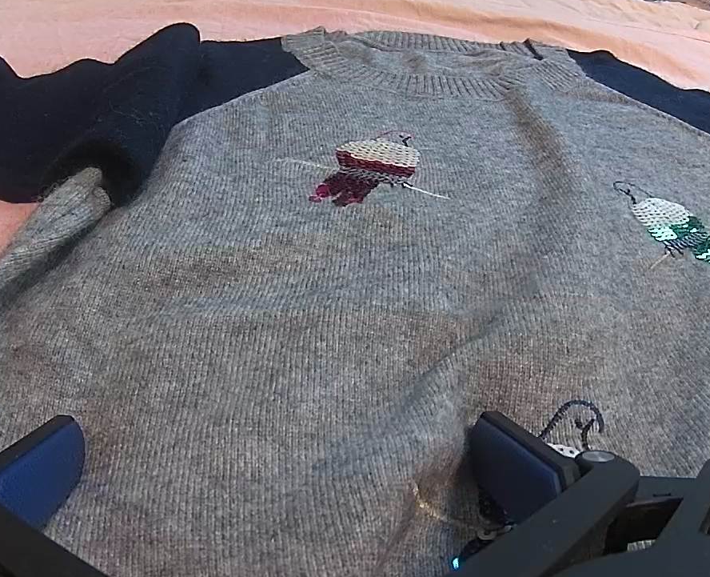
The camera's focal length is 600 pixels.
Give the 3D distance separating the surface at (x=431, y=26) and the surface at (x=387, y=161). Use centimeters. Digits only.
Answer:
23.1
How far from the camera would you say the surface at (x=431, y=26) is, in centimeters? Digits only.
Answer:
43.5
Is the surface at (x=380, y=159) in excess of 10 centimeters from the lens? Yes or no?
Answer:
Yes
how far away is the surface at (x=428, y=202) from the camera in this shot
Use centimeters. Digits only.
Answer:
23.8
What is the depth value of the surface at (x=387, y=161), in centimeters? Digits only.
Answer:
26.2
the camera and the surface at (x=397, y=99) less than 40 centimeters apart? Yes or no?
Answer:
Yes
